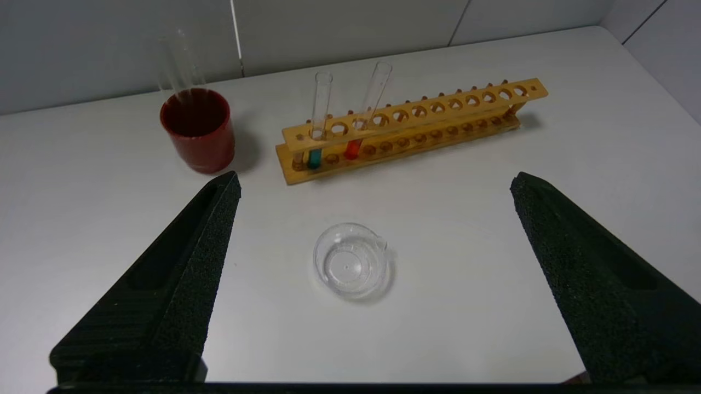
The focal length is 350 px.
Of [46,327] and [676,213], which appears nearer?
[46,327]

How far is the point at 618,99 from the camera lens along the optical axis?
68.8 centimetres

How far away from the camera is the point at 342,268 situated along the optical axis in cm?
45.8

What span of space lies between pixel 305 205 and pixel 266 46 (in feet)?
0.884

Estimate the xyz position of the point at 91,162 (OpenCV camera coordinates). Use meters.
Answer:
(-0.355, -0.045, 0.485)

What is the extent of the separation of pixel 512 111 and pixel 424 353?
40.1cm

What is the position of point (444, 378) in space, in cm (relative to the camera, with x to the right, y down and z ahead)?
(11.4, 21.5, 40.9)

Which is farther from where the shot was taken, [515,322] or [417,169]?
[417,169]

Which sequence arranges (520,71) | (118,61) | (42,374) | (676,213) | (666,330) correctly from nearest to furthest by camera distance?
(666,330)
(42,374)
(118,61)
(676,213)
(520,71)

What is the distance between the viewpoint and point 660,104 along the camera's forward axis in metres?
0.696

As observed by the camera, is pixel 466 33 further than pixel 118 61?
Yes

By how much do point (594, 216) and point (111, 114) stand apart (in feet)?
2.483

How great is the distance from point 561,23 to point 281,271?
783mm

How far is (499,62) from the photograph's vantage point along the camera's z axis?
692 millimetres

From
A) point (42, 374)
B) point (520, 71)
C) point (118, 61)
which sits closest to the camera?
point (42, 374)

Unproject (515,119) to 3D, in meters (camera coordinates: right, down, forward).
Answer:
(0.287, -0.128, 0.599)

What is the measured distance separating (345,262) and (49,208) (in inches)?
15.23

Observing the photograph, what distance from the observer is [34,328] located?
385 mm

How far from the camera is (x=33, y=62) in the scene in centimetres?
45.7

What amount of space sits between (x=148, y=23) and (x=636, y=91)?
0.882m

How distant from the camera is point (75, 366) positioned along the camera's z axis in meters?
0.061

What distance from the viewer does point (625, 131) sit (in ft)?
2.125

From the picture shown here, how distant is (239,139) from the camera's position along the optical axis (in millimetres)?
529
